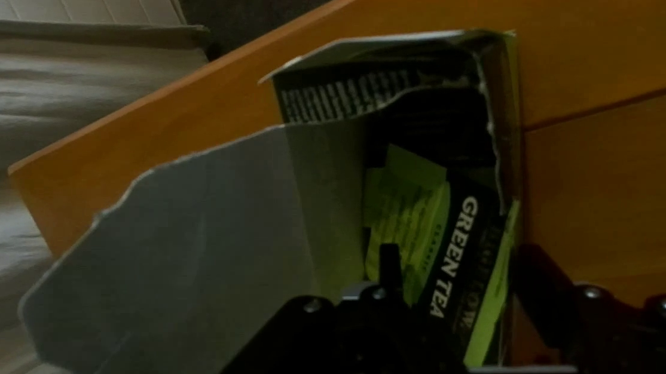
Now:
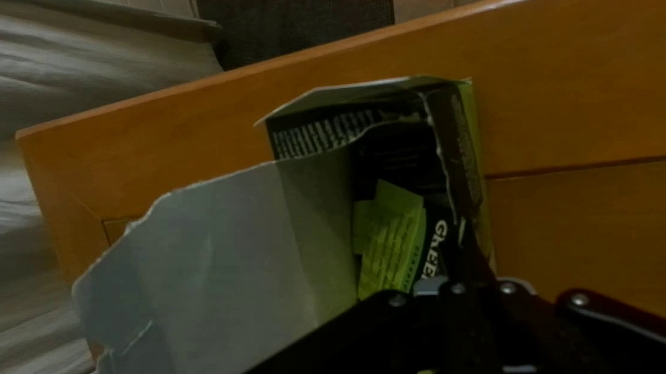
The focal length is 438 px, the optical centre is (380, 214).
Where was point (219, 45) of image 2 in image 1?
[210, 48]
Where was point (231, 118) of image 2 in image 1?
[206, 118]
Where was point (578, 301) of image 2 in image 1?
on the gripper
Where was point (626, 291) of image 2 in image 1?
[654, 242]
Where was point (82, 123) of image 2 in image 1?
[65, 148]
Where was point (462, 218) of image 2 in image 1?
moved
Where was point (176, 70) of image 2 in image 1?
[172, 80]
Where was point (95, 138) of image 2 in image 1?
[80, 160]
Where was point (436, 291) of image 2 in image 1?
on the gripper
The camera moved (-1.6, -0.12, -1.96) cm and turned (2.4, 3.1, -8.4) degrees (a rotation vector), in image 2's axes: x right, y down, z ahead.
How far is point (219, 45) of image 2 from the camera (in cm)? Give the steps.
Same point in image 1: (210, 48)
Lens distortion: small
Corrected for the turn = (210, 48) rotated by (-2.4, -3.1, 8.4) degrees = (210, 41)
Parallax in x = 210 − 219 = -9 px, too small to triangulate
Depth ≈ 133.6 cm
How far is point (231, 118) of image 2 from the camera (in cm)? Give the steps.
Same point in image 1: (206, 118)
Lens distortion: small
Corrected for the turn = (206, 118) rotated by (-2.4, -3.1, 8.4) degrees = (195, 109)
Parallax in x = 195 − 231 = -36 px
Pixels from centre = 195 − 380 = -185 px
Depth = (focal length × move right − pixels from centre × move ahead) ÷ parallax = (438 × (-1.6) − (-185) × (-1.96)) ÷ (-36) = (-700.8 − 362.6) ÷ (-36) = -1063.4 ÷ (-36) = 29.5 cm
